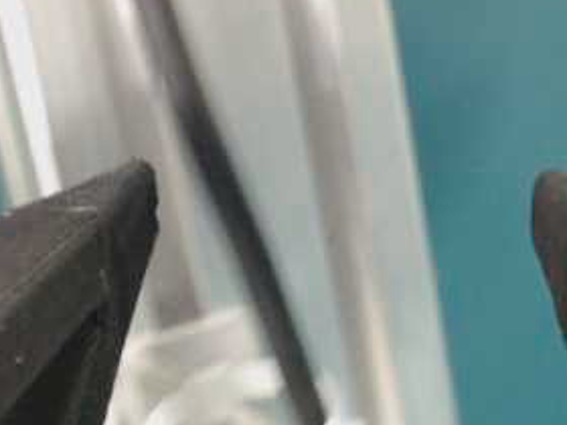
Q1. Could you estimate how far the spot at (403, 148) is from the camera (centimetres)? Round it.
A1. 24 centimetres from the camera.

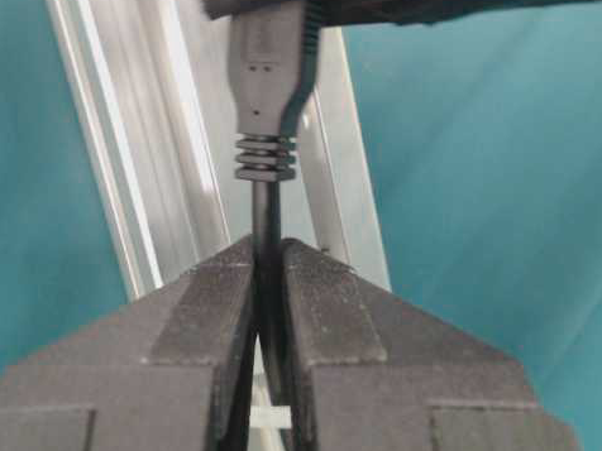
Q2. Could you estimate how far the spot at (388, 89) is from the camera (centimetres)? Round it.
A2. 24 centimetres from the camera.

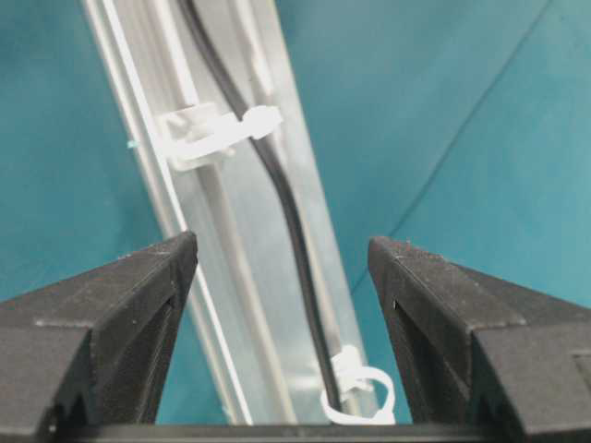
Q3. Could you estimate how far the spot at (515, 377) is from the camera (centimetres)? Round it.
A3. 7 centimetres from the camera.

